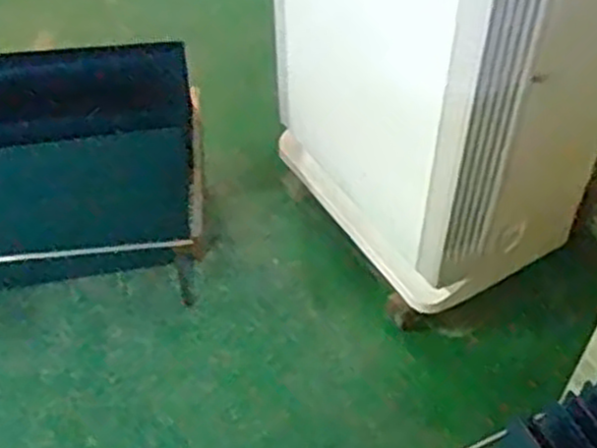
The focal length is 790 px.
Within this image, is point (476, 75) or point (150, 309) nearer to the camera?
point (476, 75)

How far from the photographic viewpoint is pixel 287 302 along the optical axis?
177.4cm

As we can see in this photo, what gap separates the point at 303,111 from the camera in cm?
177.5

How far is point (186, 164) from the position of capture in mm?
1634

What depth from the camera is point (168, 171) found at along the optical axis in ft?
5.366

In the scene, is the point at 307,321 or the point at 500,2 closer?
the point at 500,2

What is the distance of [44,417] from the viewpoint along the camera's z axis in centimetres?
155.3

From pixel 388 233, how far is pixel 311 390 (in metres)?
0.367

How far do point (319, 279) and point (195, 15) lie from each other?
1.242 m

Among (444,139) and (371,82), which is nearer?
(444,139)

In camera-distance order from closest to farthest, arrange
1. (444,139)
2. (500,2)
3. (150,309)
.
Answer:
1. (500,2)
2. (444,139)
3. (150,309)

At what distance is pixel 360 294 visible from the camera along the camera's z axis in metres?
1.750

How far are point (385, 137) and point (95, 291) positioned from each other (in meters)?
0.722

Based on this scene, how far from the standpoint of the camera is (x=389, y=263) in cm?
168.8

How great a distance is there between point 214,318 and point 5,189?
0.524m

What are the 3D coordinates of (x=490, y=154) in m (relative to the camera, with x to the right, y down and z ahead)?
(0.318, -0.115, 1.322)

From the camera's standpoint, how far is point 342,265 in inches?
70.74

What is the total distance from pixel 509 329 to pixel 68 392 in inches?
35.28

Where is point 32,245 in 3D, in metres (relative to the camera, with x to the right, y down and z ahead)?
(-0.543, 0.043, 1.596)

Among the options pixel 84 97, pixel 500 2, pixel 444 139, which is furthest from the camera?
pixel 84 97

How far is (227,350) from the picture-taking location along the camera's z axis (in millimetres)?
1696

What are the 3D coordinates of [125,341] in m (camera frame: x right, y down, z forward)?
(-0.370, 0.251, 1.672)

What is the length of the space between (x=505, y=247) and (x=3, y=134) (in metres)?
1.007
